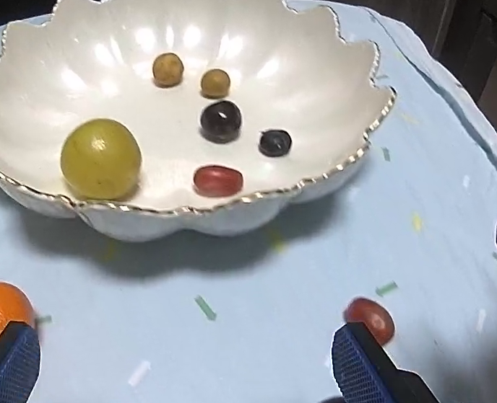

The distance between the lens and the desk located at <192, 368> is 7.9 inches.
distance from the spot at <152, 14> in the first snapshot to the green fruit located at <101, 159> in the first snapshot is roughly 7.7 inches
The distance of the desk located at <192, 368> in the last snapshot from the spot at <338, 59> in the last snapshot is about 9.4 inches.
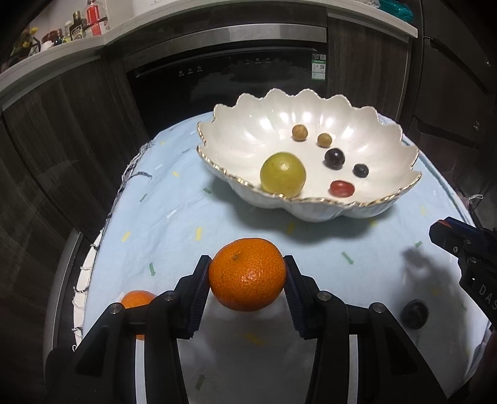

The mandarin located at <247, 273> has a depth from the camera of 3.6 inches.
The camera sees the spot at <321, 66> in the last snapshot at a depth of 15.5 inches.
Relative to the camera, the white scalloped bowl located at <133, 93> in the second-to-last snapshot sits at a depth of 13.3 inches.
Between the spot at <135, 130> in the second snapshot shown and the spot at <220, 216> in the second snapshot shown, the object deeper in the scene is the spot at <135, 130> in the second snapshot shown.
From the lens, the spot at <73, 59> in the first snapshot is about 13.0 inches away.
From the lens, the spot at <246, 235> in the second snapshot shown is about 7.4 inches away.
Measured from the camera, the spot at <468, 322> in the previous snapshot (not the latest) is 8.9 inches away.
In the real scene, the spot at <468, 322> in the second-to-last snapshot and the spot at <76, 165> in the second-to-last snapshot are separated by 9.4 inches, point to point.
